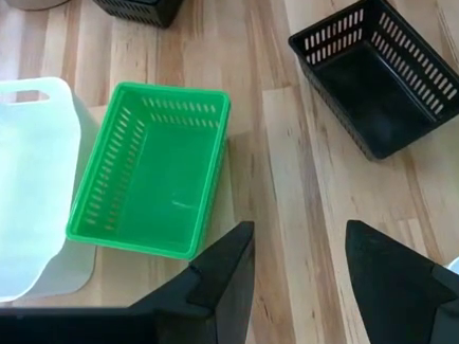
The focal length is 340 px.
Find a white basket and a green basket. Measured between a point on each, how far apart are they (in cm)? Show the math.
White basket: at (11, 150), depth ≈ 38.4 cm
Green basket: at (145, 198), depth ≈ 35.8 cm
Offset in the image plane ≈ 17.1 cm
Depth offset = 38.4 − 35.8 = 2.6 cm
Distance = √(offset in the image plane² + depth offset²) = √(17.1² + 2.6²) = 17.3 cm
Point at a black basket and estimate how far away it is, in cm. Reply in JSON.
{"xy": [393, 92], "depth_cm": 38.3}
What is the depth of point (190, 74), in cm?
41.3
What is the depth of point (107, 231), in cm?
33.4
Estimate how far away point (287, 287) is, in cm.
32.3
